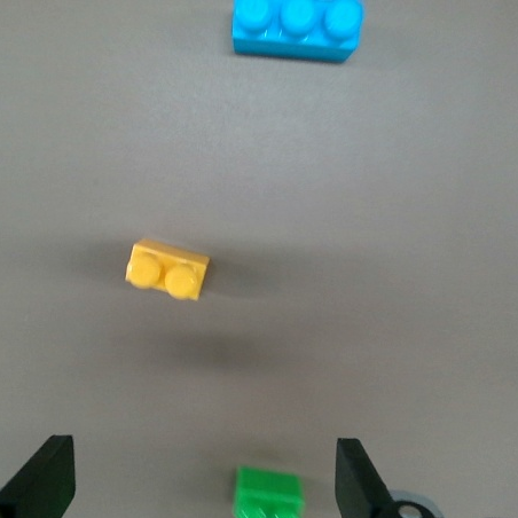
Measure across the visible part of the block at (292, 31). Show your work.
True span ≈ 9.3 cm
Opposite edges: (232, 31), (359, 31)
Span in the image = 359 − 232 = 127 px
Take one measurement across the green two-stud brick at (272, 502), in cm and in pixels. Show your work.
True span ≈ 6.6 cm
Opposite edges: (235, 497), (304, 507)
Span in the image = √((304 − 235)² + (507 − 497)²) = 70 px
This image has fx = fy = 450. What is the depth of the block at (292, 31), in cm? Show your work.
Depth = focal length × true span ÷ span in the image = 450 × 9.3 ÷ 127 = 33.0 cm
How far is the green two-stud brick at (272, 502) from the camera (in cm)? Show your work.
Depth = focal length × true span ÷ span in the image = 450 × 6.6 ÷ 70 = 42.4 cm
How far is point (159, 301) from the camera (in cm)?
41.1
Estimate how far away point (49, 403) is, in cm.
43.4
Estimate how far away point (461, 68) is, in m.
0.36
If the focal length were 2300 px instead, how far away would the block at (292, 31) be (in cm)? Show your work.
Depth = focal length × true span ÷ span in the image = 2300 × 9.3 ÷ 127 = 168.4 cm
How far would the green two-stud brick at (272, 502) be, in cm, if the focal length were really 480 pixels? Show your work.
Depth = focal length × true span ÷ span in the image = 480 × 6.6 ÷ 70 = 45.3 cm
